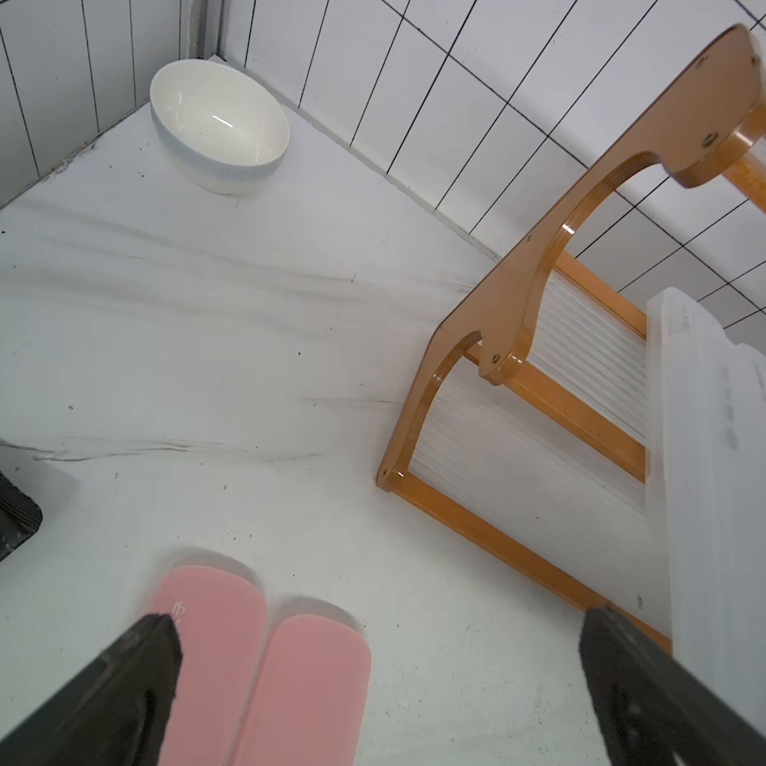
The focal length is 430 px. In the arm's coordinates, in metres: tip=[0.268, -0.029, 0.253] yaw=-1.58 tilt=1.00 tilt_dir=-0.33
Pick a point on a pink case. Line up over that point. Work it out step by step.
Pink case: pixel (309, 695)
Where the gripper would land: (212, 617)
Error right in the image ≈ 0.072 m
Error up in the image ≈ -0.045 m
Image right, in the arm's axes = (cos(yaw), sin(yaw)) = (cos(-1.58), sin(-1.58)) = (-0.009, -1.000)
Image up, in the arm's axes = (-sin(yaw), cos(yaw)) = (1.000, -0.009)
Move = error right * image right + error up * image up = 0.072 * (-0.009, -1.000) + (-0.045) * (1.000, -0.009) = (-0.046, -0.072) m
Goal = tip + move = (0.268, -0.029) + (-0.046, -0.072) = (0.222, -0.101) m
Length of the move = sqrt((-0.046)^2 + (-0.072)^2) = 0.085 m
Lined up already (within 0.02 m)? 0.085 >= 0.02, so no
